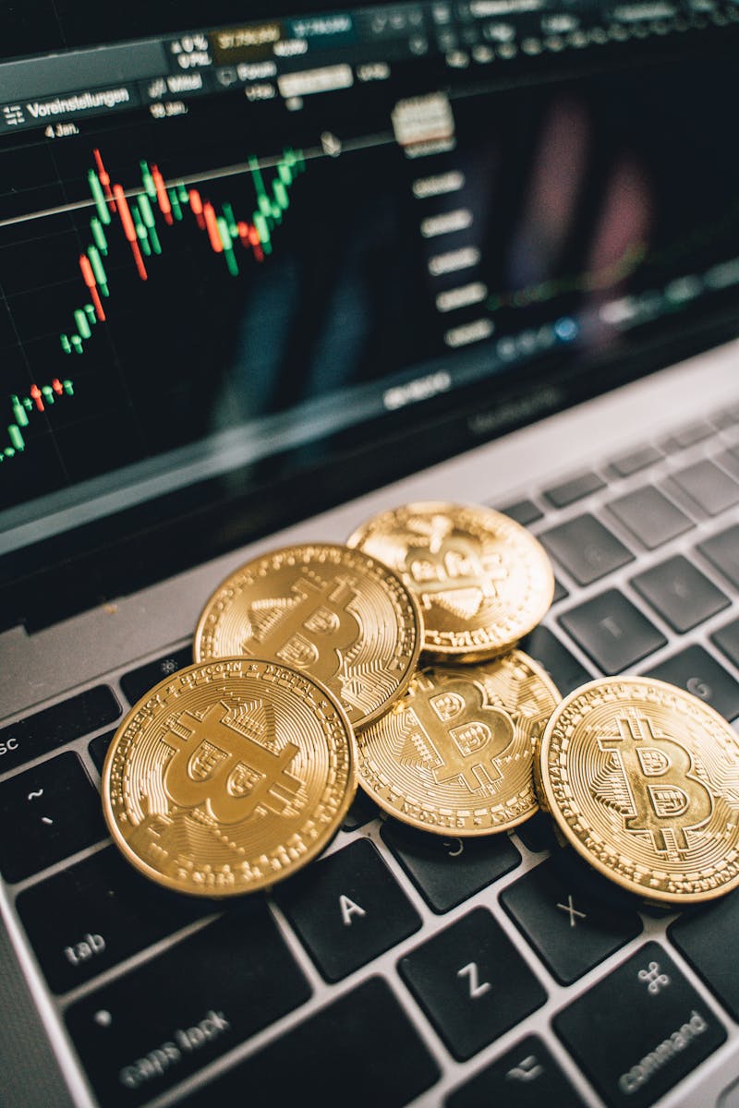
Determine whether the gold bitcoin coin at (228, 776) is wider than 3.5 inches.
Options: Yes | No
No
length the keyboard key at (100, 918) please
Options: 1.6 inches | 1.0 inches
1.0 inches
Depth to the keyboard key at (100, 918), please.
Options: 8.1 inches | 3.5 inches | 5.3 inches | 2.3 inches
5.3 inches
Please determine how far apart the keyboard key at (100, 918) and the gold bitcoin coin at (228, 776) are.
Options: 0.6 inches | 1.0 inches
1.0 inches
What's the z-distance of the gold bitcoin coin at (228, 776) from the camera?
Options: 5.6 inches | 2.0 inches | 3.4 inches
5.6 inches
